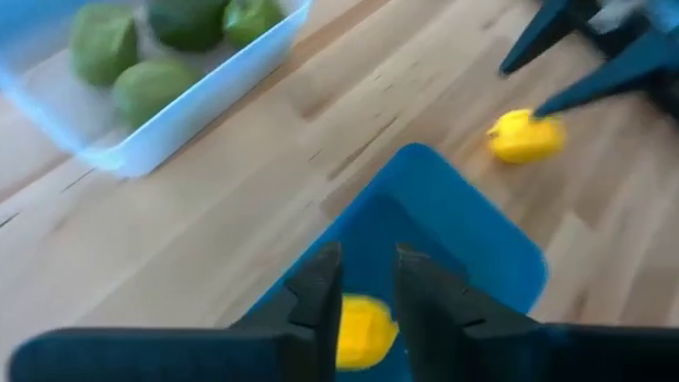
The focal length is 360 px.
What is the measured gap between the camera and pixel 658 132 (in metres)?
0.397

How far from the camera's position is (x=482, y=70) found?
0.358 metres

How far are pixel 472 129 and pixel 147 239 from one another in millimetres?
284

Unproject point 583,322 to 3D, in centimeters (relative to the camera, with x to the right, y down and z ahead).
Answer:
(20.7, 11.2, 29.8)

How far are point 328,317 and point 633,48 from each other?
224mm

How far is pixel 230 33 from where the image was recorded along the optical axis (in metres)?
0.254

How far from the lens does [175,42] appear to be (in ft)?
0.830

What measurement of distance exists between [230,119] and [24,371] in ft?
0.833

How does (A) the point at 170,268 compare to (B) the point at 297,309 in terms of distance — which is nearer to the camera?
(B) the point at 297,309

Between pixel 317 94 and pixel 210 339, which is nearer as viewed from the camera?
pixel 210 339

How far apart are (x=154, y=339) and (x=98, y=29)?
0.262m

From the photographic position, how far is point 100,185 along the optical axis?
23.5cm

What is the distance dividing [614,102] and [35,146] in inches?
21.21

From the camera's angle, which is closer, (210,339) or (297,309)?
(210,339)

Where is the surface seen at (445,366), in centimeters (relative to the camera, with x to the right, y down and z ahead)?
(1.9, 3.2, 6.4)

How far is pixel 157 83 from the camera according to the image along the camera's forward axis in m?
0.220

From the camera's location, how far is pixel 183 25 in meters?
0.246

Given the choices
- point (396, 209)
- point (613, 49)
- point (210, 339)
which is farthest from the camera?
point (613, 49)

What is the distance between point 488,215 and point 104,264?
0.820 feet

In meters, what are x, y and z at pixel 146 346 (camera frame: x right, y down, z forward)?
(-0.019, 0.015, 0.034)

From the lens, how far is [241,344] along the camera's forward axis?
3.4cm

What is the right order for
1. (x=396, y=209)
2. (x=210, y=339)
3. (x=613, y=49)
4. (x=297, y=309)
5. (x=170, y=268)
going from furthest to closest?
(x=613, y=49) → (x=396, y=209) → (x=170, y=268) → (x=297, y=309) → (x=210, y=339)

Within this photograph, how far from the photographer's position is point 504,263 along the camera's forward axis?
9.71 inches
